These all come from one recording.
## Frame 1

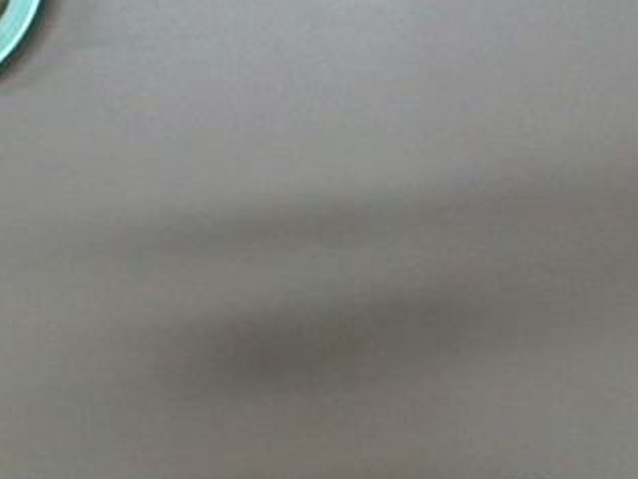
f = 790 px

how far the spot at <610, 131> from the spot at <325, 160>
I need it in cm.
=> 19.3 centimetres.
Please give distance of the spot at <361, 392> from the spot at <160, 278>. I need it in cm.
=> 16.3 centimetres.
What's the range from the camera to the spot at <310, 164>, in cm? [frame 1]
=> 53.0 centimetres.
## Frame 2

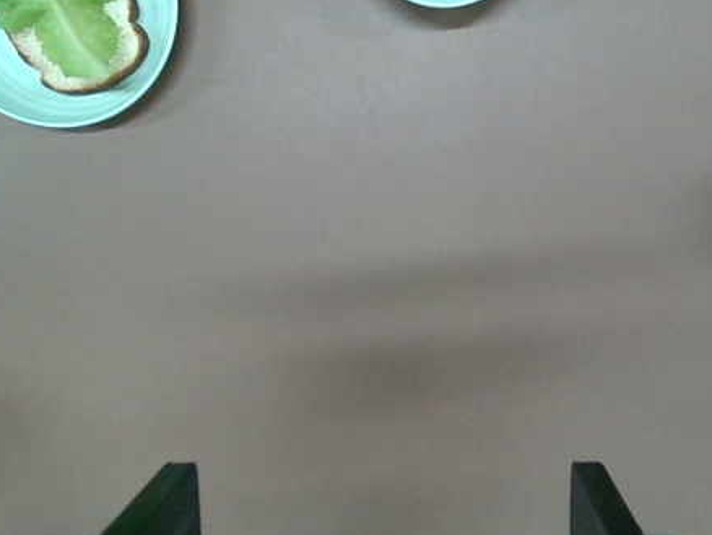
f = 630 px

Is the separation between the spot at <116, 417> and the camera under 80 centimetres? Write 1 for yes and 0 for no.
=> 1
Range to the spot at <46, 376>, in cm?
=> 60.4 centimetres.
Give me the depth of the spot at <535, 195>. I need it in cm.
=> 52.0 centimetres.
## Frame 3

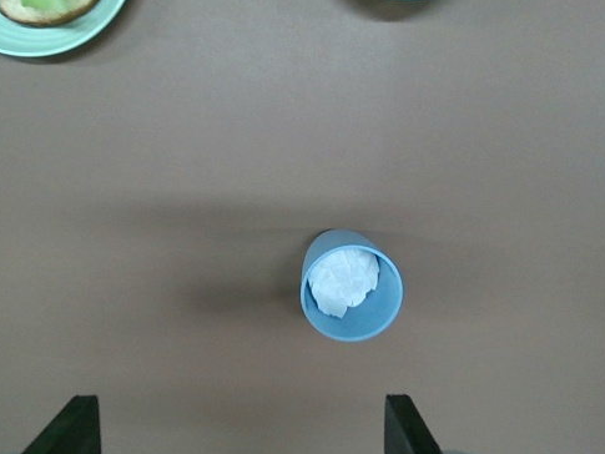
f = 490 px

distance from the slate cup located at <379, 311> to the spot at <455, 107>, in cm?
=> 19.9 centimetres.
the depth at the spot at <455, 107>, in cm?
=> 44.9 centimetres.
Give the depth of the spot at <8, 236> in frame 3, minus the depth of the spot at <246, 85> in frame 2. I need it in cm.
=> -7.6 centimetres.
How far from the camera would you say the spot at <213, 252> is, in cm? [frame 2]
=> 56.2 centimetres.
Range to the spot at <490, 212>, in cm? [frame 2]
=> 52.8 centimetres.
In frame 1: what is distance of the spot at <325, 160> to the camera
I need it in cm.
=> 53.0 centimetres.
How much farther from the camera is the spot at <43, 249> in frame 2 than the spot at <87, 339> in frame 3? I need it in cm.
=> 9.6 centimetres.
